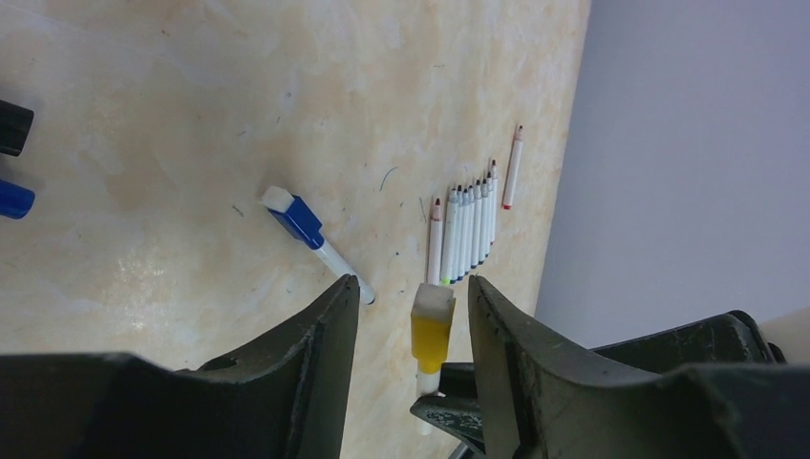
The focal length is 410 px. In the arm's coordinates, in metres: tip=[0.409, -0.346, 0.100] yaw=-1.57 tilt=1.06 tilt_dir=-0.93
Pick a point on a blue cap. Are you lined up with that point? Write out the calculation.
Blue cap: at (299, 220)
Going straight down, the gripper lands at: (268, 239)
Gap right in the picture ≈ 0.008 m
Gap up in the picture ≈ 0.009 m
Picture right, in the arm's axes = (cos(yaw), sin(yaw)) = (cos(-1.57), sin(-1.57)) = (0.001, -1.000)
Picture up, in the arm's axes = (-sin(yaw), cos(yaw)) = (1.000, 0.001)
Move = gap right × picture right + gap up × picture up = 0.008 × (0.001, -1.000) + 0.009 × (1.000, 0.001) = (0.009, -0.008) m
Goal = tip + move = (0.409, -0.346) + (0.009, -0.008) = (0.418, -0.354) m
Length of the move = √(0.009² + (-0.008)²) = 0.012 m
Lined up (within 0.02 m)? 0.012 < 0.02, so yes
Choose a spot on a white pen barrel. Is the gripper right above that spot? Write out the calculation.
White pen barrel: at (328, 253)
Going straight down, the gripper lands at: (268, 239)
Gap right in the picture ≈ 0.030 m
Gap up in the picture ≈ -0.016 m
Picture right, in the arm's axes = (cos(yaw), sin(yaw)) = (cos(-1.57), sin(-1.57)) = (0.001, -1.000)
Picture up, in the arm's axes = (-sin(yaw), cos(yaw)) = (1.000, 0.001)
Move = gap right × picture right + gap up × picture up = 0.030 × (0.001, -1.000) + (-0.016) × (1.000, 0.001) = (-0.016, -0.030) m
Goal = tip + move = (0.409, -0.346) + (-0.016, -0.030) = (0.393, -0.376) m
Length of the move = √((-0.016)² + (-0.030)²) = 0.034 m
Lined up (within 0.02 m)? 0.034 ≥ 0.02, so no
